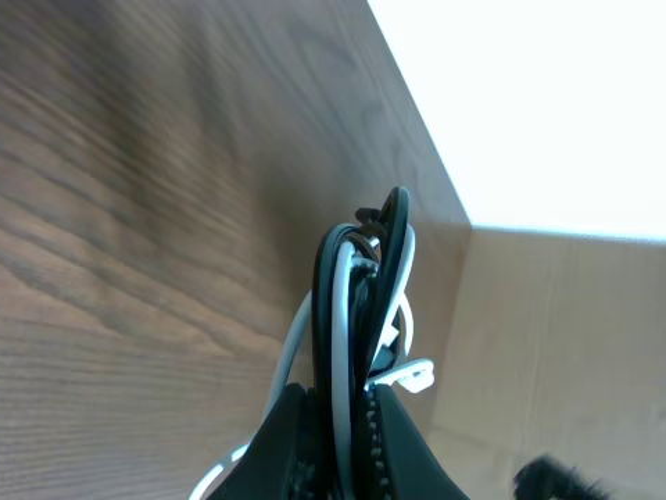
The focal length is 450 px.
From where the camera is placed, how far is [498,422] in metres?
0.81

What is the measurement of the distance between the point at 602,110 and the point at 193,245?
1.575ft

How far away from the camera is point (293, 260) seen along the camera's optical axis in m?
0.38

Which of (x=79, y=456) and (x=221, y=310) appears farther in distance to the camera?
(x=221, y=310)

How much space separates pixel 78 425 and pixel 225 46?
0.23 m

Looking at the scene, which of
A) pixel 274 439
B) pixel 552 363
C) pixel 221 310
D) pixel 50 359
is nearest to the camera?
pixel 274 439

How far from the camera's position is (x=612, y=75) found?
1.479 feet

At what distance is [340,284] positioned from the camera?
0.10m

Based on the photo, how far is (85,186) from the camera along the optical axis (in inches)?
8.61

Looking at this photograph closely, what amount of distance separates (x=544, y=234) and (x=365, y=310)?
2.889 ft

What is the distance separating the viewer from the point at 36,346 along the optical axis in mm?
209

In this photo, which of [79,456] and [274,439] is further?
[79,456]

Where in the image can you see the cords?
[362, 284]

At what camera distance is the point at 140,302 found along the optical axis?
0.839 feet

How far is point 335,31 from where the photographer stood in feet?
1.29

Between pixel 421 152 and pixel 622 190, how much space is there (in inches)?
12.57

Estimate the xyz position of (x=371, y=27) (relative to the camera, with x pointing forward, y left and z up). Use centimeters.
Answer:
(45.1, -3.8, 22.4)

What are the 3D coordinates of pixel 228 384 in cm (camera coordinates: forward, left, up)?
(33.2, 7.7, -9.8)
